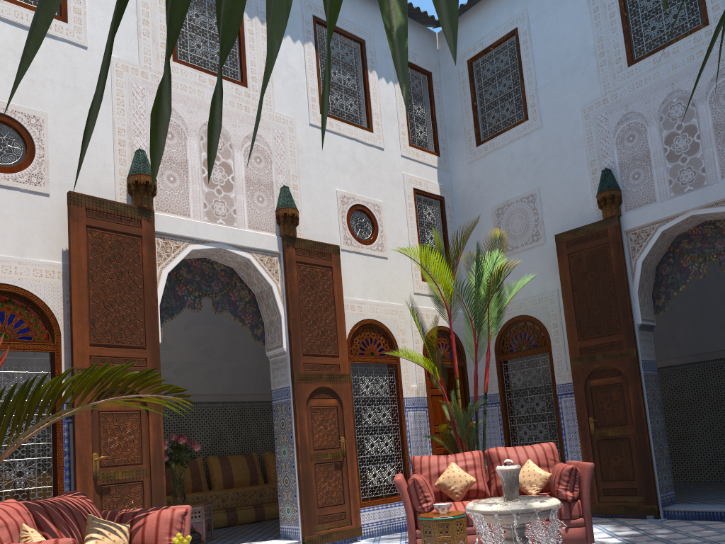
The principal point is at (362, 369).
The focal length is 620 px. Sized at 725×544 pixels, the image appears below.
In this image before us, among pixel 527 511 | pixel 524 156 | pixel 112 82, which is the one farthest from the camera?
pixel 524 156

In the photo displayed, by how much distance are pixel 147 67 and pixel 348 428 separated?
3130mm

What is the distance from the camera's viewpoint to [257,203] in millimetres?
4985

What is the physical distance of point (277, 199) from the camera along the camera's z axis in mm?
5122

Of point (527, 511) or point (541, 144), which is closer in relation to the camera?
point (527, 511)

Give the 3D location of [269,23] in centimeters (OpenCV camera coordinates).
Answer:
(-18, -67, 121)

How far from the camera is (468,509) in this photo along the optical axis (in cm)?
266

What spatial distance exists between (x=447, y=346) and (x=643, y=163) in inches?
93.4

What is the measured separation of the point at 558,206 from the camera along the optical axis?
5721 millimetres

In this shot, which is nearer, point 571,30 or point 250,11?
point 250,11

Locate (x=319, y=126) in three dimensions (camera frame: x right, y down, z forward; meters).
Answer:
(-0.38, -2.18, 5.55)

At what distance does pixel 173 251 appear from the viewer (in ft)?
14.6

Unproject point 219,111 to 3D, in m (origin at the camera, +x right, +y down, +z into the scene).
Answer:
(-0.27, -0.48, 1.16)

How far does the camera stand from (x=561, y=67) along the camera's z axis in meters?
5.73

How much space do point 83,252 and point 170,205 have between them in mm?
807

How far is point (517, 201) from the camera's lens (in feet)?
19.9

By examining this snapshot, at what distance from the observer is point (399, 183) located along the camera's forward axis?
6150 millimetres

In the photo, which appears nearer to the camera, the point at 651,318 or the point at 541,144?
the point at 651,318

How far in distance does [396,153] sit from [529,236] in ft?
5.11

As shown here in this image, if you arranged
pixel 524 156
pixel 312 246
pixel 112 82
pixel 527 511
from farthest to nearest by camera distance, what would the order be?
pixel 524 156 → pixel 312 246 → pixel 112 82 → pixel 527 511

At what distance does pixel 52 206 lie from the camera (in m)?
3.95

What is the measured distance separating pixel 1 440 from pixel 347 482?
2810 mm

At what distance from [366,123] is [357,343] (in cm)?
220
